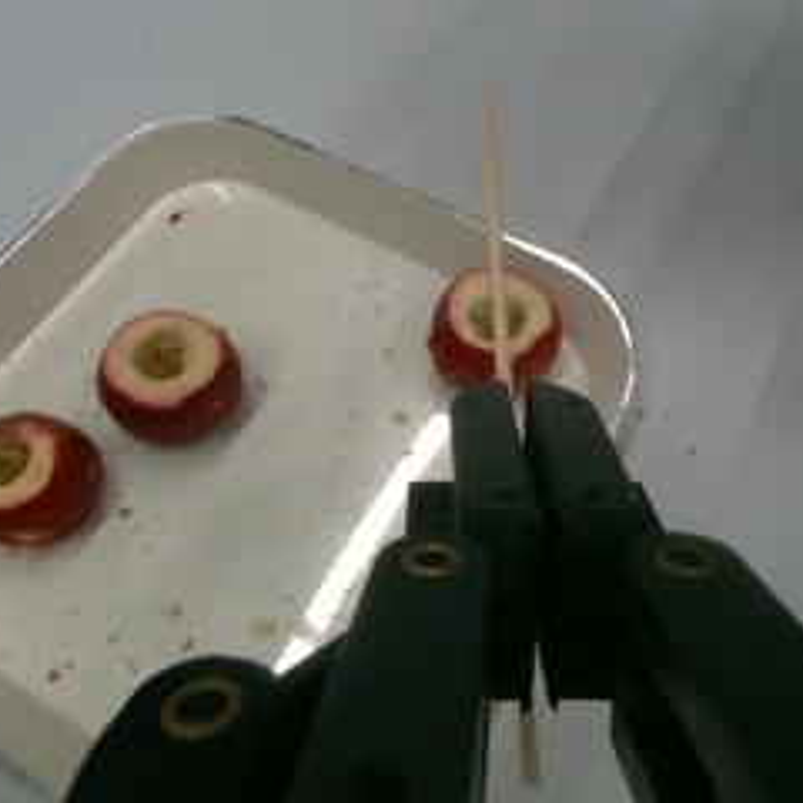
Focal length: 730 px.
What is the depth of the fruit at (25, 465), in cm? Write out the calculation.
True span ≈ 2.8 cm
Edges: (25, 413), (25, 543)
Span in pixels = 543 - 413 = 130 px
Depth = focal length × true span / span in pixels = 730 × 2.8 / 130 = 15.7 cm
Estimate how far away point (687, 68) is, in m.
0.24
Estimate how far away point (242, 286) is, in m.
0.19
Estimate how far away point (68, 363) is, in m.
0.18
